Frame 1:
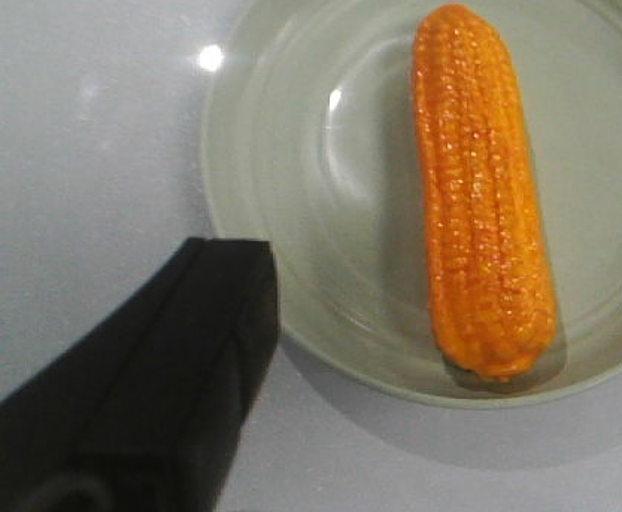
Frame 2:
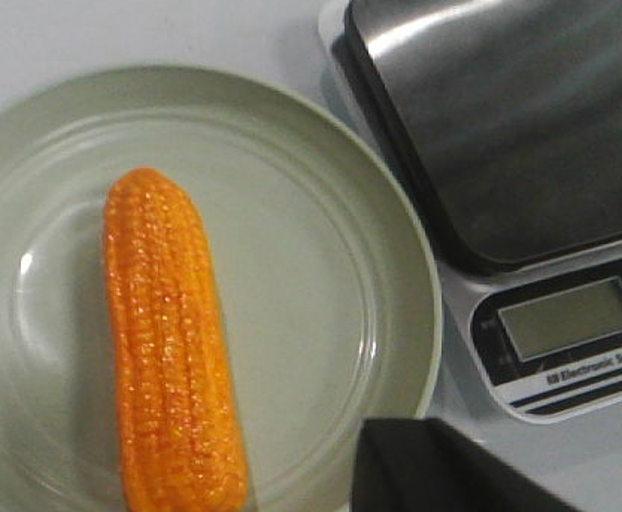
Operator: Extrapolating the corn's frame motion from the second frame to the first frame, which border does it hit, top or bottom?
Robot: top
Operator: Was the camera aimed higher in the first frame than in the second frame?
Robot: no
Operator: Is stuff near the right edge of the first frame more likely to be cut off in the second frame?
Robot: no
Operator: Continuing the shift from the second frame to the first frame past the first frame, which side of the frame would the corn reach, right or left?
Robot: right
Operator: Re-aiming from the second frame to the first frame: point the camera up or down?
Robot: down
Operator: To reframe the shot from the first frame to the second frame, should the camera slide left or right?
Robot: right
